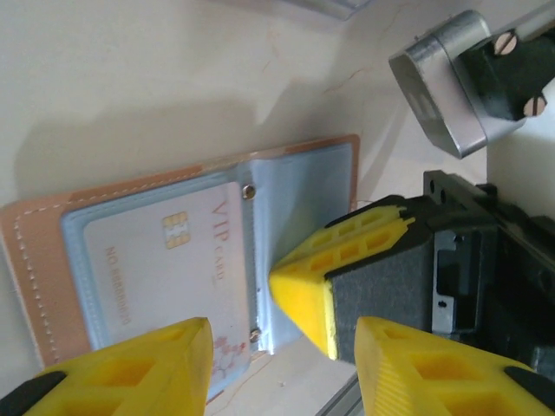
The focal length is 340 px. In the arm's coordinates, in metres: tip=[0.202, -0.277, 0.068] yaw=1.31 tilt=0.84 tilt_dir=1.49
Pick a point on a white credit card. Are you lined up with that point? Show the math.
White credit card: pixel (166, 261)
Going straight down, the gripper lands at: (186, 277)
Gap right in the image: about -0.007 m
Gap up in the image: about 0.008 m
Image right, in the arm's axes = (cos(yaw), sin(yaw)) = (cos(1.31), sin(1.31)) = (0.258, 0.966)
Image up, in the arm's axes = (-sin(yaw), cos(yaw)) = (-0.966, 0.258)
Move = gap right * image right + gap up * image up = -0.007 * (0.258, 0.966) + 0.008 * (-0.966, 0.258) = (-0.010, -0.005) m
New position = tip + move = (0.202, -0.277) + (-0.010, -0.005) = (0.192, -0.282) m
Distance to move = sqrt((-0.010)^2 + (-0.005)^2) = 0.011 m
Lined up (within 0.02 m)? 0.011 < 0.02, so yes
